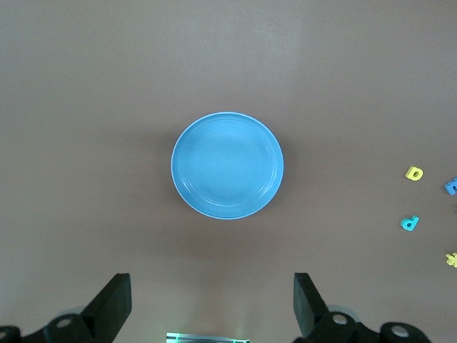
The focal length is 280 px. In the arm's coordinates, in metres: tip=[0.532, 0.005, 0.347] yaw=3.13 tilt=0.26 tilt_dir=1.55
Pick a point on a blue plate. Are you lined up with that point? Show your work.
Blue plate: at (227, 166)
Where the gripper would land: (224, 142)
Offset right in the image ≈ 0.003 m
Offset up in the image ≈ -0.043 m
Image right, in the arm's axes = (cos(yaw), sin(yaw)) = (cos(3.13), sin(3.13)) = (-1.000, 0.012)
Image up, in the arm's axes = (-sin(yaw), cos(yaw)) = (-0.012, -1.000)
Move = offset right * image right + offset up * image up = 0.003 * (-1.000, 0.012) + (-0.043) * (-0.012, -1.000) = (-0.002, 0.043) m
Target = tip + move = (0.532, 0.005) + (-0.002, 0.043) = (0.530, 0.048) m
Distance to move = sqrt((-0.002)^2 + 0.043^2) = 0.043 m
Lined up (within 0.02 m)? 0.043 >= 0.02, so no
